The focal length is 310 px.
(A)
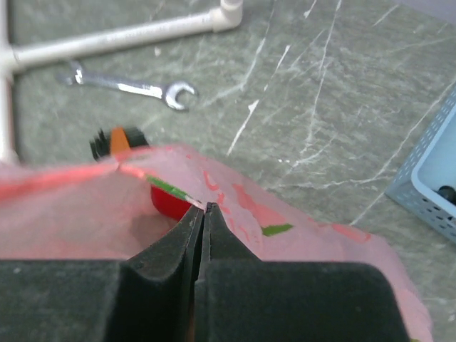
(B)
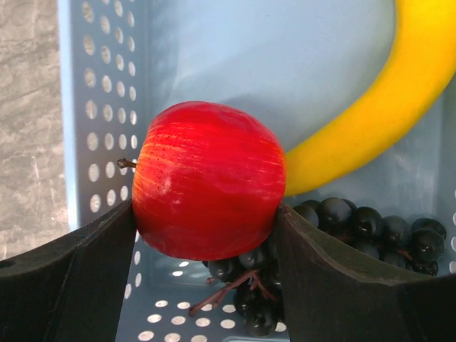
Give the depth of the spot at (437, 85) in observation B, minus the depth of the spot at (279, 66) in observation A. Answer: -12.3 inches
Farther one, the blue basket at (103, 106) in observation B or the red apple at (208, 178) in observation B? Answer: the blue basket
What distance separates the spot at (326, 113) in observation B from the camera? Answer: 7.9 inches
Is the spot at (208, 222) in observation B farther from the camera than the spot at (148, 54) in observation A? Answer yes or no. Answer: no
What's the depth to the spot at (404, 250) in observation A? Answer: 15.8 inches
